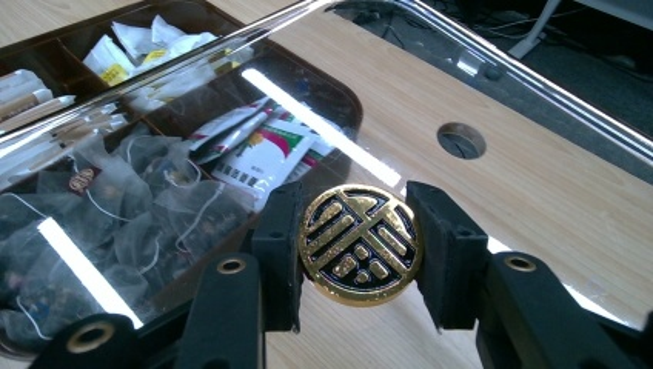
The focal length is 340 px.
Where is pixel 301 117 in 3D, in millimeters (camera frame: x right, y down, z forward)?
(-20, -54, 273)

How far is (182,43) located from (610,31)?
2094mm

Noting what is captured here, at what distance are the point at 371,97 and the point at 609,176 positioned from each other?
24.4 centimetres

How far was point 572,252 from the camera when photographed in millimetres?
270

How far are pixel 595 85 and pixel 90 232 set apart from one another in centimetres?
195.5

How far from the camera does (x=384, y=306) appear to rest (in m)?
0.23

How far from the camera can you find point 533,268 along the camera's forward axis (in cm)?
6.5

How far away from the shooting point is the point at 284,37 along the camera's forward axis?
1.347 feet

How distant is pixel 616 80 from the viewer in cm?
154.6

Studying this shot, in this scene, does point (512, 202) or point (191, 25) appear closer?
point (512, 202)

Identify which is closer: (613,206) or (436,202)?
(436,202)

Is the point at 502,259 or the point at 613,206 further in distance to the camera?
the point at 613,206

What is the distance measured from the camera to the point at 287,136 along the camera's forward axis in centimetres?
25.0

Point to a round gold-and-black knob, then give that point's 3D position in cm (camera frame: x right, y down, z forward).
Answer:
(359,245), at (0.8, 1.5, 8.4)

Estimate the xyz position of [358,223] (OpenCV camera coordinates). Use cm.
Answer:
(0.8, 1.0, 8.7)

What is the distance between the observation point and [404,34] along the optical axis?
1.62 meters

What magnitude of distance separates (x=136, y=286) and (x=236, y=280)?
0.469ft

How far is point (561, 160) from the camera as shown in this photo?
32.9 centimetres
